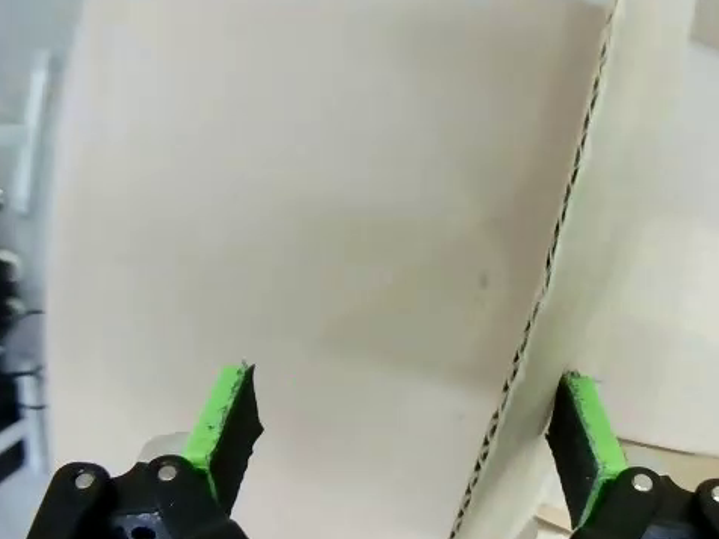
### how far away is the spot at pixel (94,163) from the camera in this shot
35.1 cm

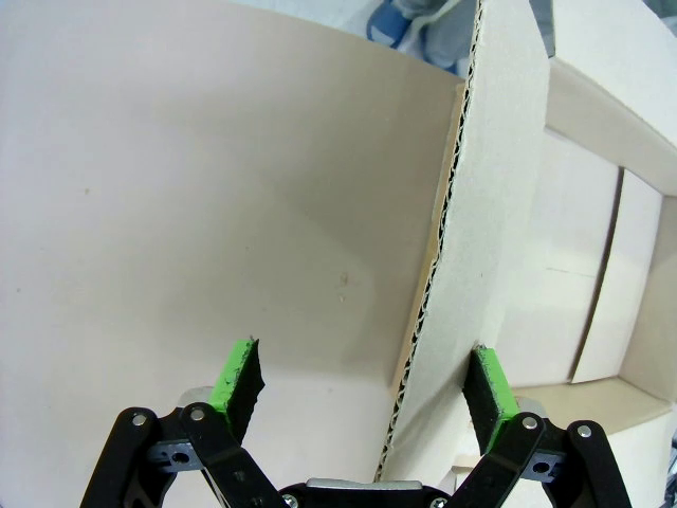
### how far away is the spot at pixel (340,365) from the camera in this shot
29.3 cm

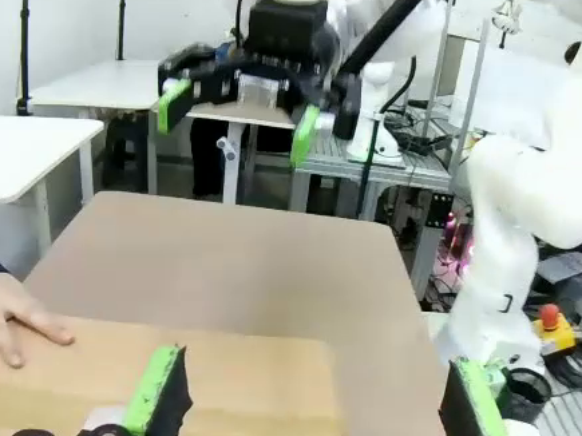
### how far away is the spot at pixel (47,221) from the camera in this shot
118.2 cm

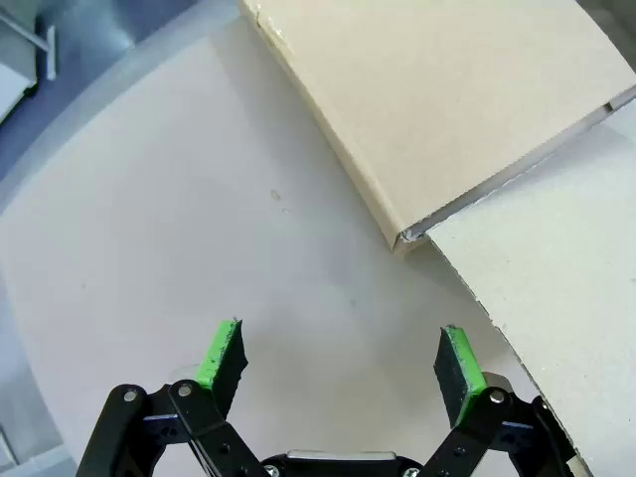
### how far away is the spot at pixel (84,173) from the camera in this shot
28.5 cm

